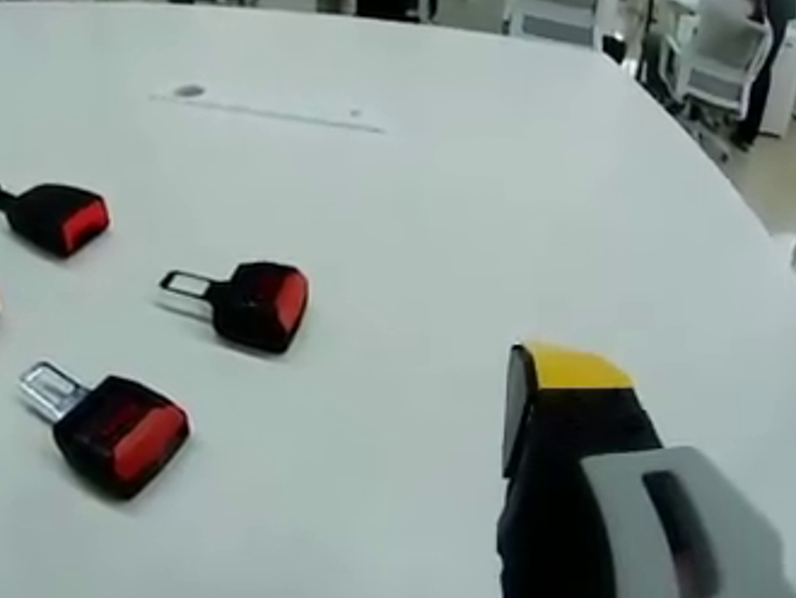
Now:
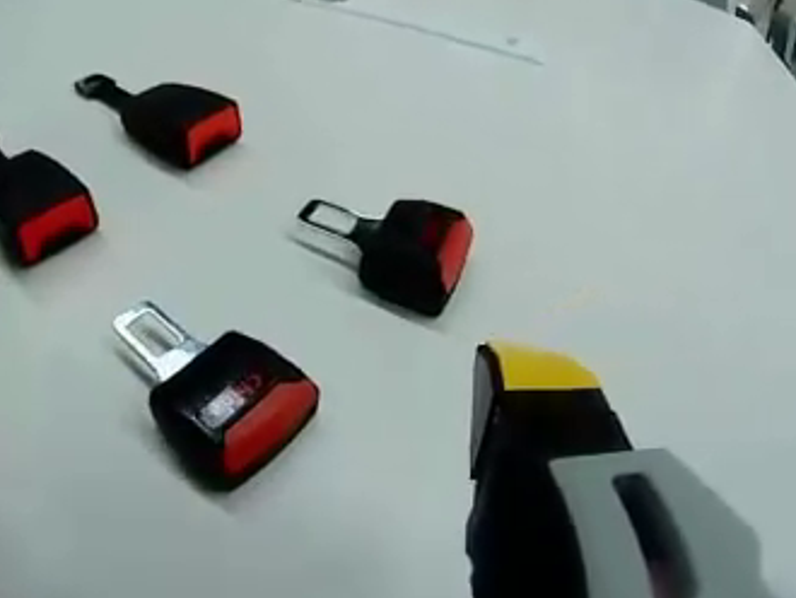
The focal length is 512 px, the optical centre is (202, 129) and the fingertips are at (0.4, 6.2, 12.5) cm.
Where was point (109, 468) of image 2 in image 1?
[28, 493]
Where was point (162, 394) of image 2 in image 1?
[62, 427]
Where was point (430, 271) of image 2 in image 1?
[271, 317]
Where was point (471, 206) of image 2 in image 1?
[311, 262]
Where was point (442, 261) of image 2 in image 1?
[280, 308]
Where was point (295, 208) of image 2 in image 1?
[157, 279]
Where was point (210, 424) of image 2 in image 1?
[102, 444]
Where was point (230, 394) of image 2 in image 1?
[115, 421]
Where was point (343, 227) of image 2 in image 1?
[198, 290]
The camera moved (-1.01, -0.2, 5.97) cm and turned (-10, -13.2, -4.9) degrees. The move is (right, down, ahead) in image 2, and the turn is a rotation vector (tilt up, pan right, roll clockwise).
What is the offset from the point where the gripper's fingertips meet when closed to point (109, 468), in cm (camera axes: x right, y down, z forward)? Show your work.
Same point in image 1: (28, 493)
Lens distortion: too large to triangulate
Depth ≈ 16.1 cm
Right of the camera ≈ -3.5 cm
Down from the camera ≈ 12.9 cm
Offset = (right, down, depth) - fingertips = (-3.5, 12.9, 16.1) - (0.4, 6.2, 12.5) = (-3.9, 6.7, 3.6) cm
Is that point where the fingertips would close? no
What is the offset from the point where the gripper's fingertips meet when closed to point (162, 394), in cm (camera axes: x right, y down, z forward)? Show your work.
Same point in image 1: (62, 427)
Lens distortion: too large to triangulate
Depth ≈ 16.5 cm
Right of the camera ≈ -1.4 cm
Down from the camera ≈ 9.5 cm
Offset = (right, down, depth) - fingertips = (-1.4, 9.5, 16.5) - (0.4, 6.2, 12.5) = (-1.8, 3.3, 4.0) cm
Is that point where the fingertips would close? no
